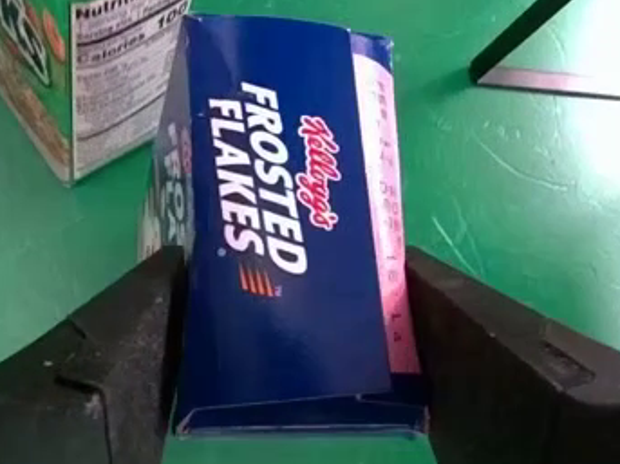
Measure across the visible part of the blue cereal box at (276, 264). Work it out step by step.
Physical size ≈ 6.9 cm
Edges: (254, 18), (292, 429)
Apparent size = √((292 − 254)² + (429 − 18)²) = 413 px
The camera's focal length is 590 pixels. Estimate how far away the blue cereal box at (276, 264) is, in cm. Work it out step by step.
Distance from the camera = focal length × physical size / apparent size = 590 × 6.9 / 413 = 9.9 cm
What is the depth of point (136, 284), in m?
0.09
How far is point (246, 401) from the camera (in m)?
0.08
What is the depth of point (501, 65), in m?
0.28
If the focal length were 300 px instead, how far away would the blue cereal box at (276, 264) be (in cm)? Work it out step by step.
Distance from the camera = focal length × physical size / apparent size = 300 × 6.9 / 413 = 5.0 cm
